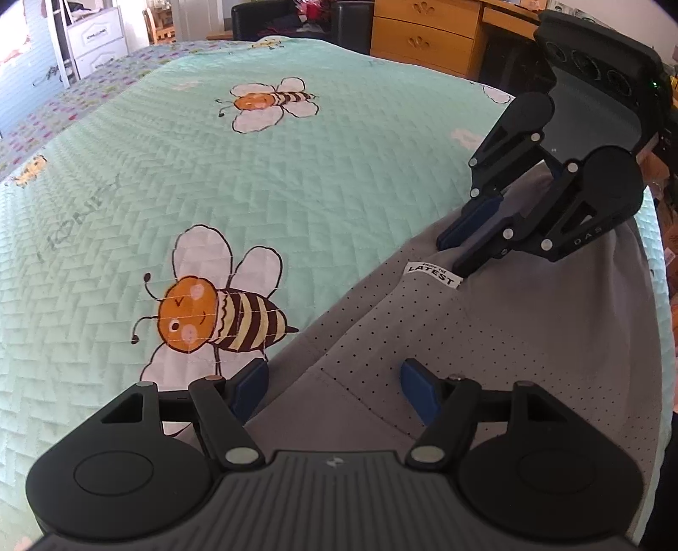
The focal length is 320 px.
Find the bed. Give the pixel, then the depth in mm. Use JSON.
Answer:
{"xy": [297, 170], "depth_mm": 269}

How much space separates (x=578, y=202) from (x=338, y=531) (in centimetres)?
19.2

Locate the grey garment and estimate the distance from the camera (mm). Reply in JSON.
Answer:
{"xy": [530, 339], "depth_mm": 162}

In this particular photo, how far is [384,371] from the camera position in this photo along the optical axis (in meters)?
0.149

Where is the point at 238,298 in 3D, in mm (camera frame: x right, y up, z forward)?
(-58, -6, 187)

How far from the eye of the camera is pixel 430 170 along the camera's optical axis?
0.277 metres

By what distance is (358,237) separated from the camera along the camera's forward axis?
221 millimetres

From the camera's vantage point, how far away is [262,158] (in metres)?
0.281

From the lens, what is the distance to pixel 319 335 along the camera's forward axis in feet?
0.546

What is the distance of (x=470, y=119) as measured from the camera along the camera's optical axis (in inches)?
13.86

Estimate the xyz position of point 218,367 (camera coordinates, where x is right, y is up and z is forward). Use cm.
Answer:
(-6.3, -4.3, 16.1)

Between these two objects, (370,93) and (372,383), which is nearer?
(372,383)

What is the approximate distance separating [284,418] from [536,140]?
226 millimetres

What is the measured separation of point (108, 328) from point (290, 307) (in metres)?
0.127

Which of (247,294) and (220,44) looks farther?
(220,44)

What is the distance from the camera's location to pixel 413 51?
3.068 feet

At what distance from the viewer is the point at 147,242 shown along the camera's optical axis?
216mm

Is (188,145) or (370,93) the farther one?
(370,93)

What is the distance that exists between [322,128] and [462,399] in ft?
1.048
